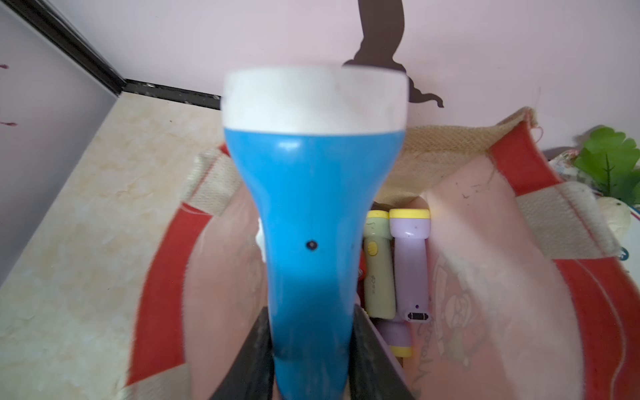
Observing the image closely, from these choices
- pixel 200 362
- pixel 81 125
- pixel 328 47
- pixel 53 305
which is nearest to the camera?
pixel 200 362

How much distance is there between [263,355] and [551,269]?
7.20 inches

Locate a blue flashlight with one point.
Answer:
(312,208)

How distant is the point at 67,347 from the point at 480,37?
2.320ft

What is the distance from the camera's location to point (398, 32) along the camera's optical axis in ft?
0.94

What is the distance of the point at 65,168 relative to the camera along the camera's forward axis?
1.581 ft

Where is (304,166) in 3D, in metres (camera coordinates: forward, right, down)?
(0.051, -0.002, -0.005)

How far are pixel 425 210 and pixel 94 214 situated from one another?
0.56m

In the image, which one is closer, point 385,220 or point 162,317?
point 162,317

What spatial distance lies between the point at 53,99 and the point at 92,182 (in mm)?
173

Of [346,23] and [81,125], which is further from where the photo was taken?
[81,125]

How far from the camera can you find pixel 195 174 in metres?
0.15

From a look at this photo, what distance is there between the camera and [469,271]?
21.7cm

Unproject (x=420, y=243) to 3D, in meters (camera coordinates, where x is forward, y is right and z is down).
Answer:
(0.267, 0.130, 0.057)

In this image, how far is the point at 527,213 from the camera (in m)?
0.14

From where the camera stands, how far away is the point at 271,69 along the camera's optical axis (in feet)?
0.16

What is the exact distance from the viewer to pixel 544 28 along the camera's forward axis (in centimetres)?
24.8

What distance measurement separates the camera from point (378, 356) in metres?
0.07
